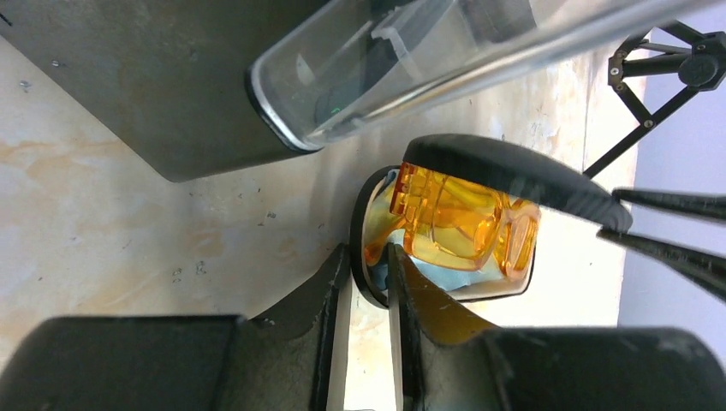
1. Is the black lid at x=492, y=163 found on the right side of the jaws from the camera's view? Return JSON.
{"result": true}
